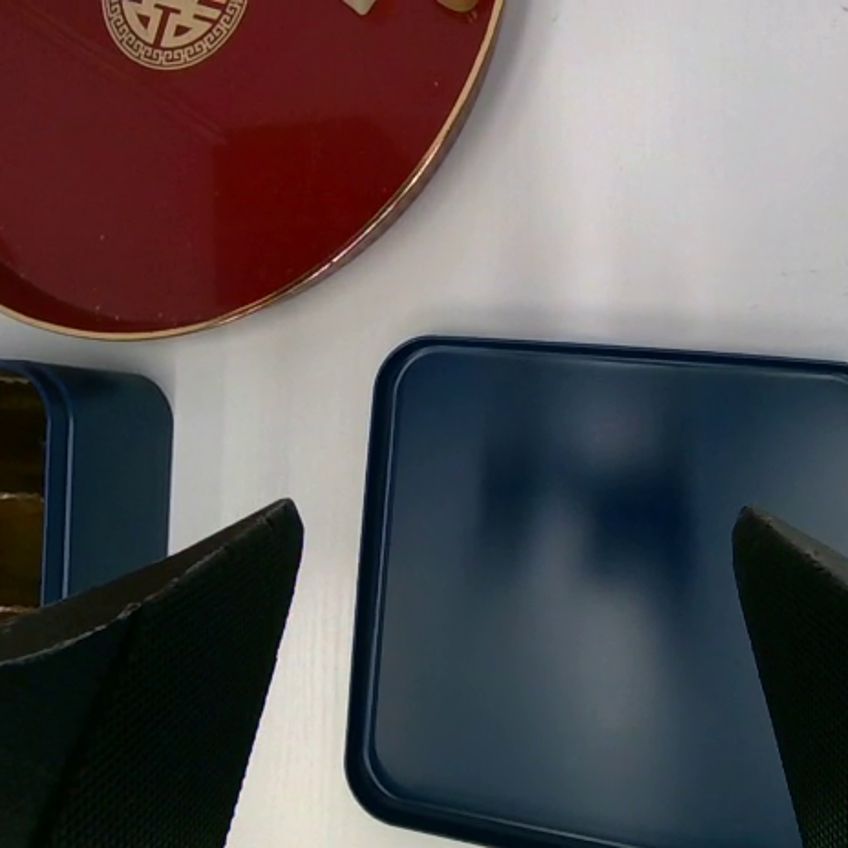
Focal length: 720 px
[INFO] L/R of the gold emblem w.r.t. gripper: left
[INFO] fingertips to the blue lid at (558, 702) (cm): 14.2
